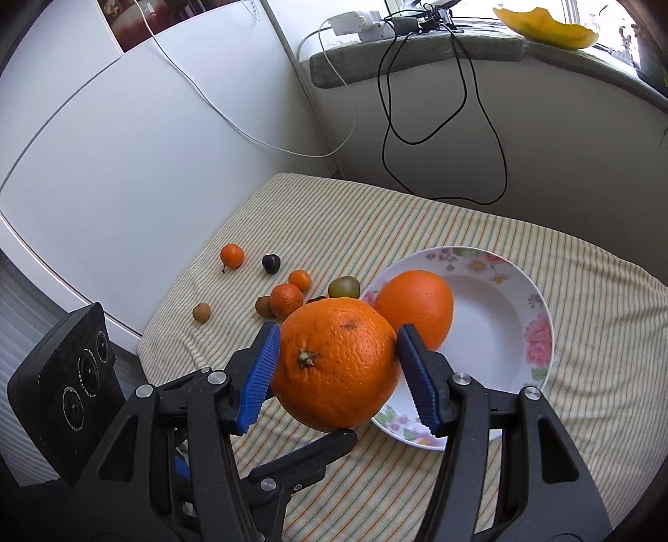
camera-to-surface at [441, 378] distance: 0.077 meters.
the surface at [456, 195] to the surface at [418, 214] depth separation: 0.181 meters.
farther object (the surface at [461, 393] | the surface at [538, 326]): The surface at [538, 326].
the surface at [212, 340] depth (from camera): 0.298 meters.
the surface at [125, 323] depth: 0.349 meters.
